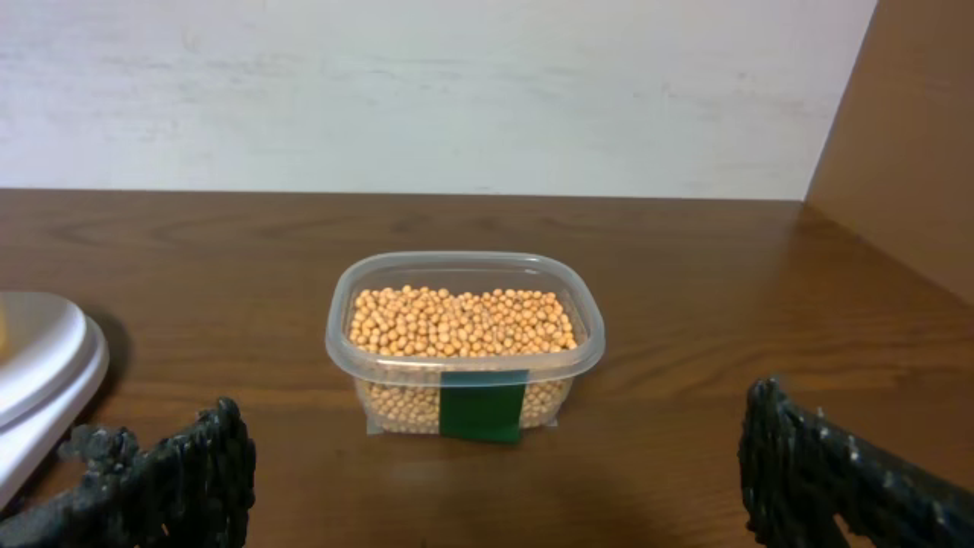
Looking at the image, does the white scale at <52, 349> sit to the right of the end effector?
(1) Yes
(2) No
(2)
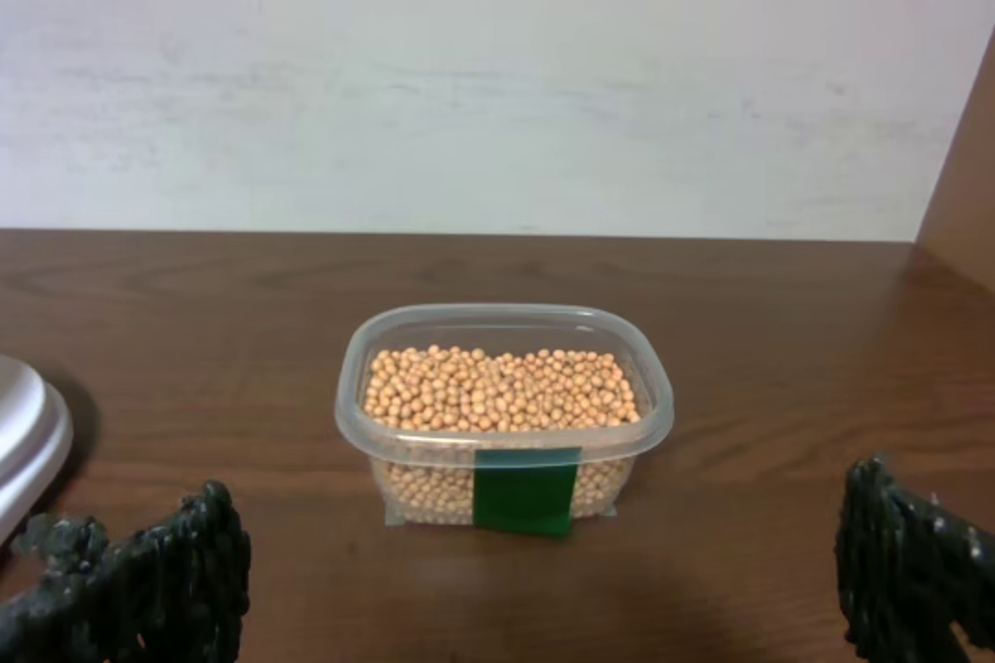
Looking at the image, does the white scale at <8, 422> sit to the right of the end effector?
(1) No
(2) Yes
(1)
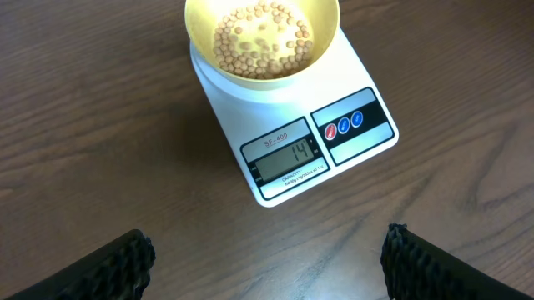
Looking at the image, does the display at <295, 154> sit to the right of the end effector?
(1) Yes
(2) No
(1)
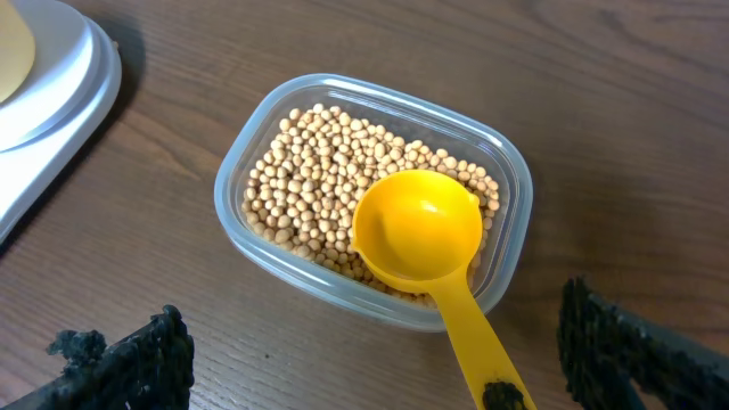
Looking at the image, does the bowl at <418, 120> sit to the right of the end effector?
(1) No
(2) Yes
(2)
